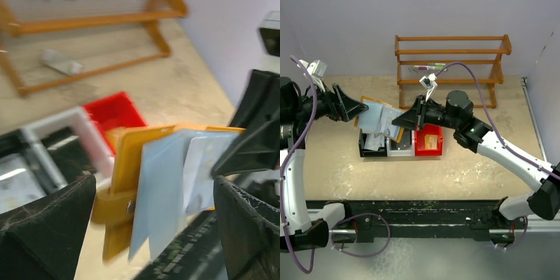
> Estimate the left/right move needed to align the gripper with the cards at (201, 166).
right 1.6 in
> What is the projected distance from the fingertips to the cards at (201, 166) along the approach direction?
2.1 in
